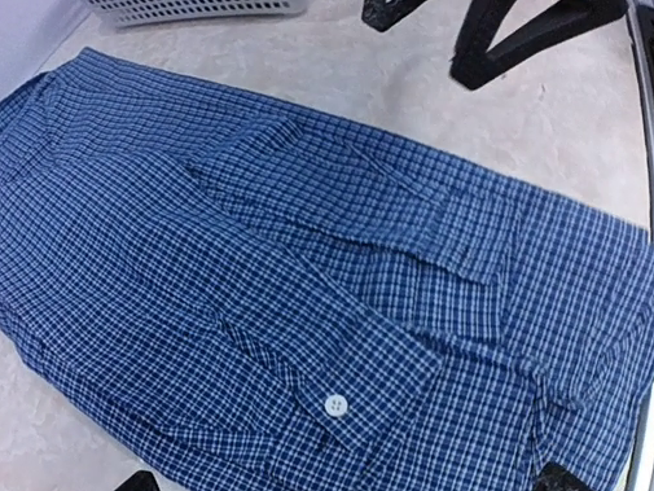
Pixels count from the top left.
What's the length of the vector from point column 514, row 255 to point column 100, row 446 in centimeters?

Roughly 29.9 centimetres

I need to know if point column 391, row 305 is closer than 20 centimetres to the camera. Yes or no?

No

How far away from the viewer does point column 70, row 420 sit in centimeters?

Roughly 27.0 centimetres

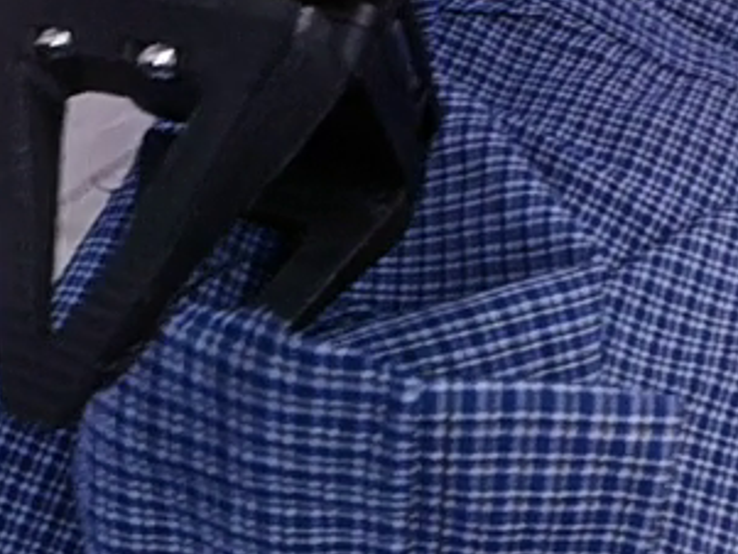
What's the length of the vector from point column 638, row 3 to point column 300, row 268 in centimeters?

Roughly 22.3 centimetres

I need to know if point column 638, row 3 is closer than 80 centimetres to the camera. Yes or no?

Yes

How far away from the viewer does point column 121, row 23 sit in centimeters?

Roughly 13.5 centimetres

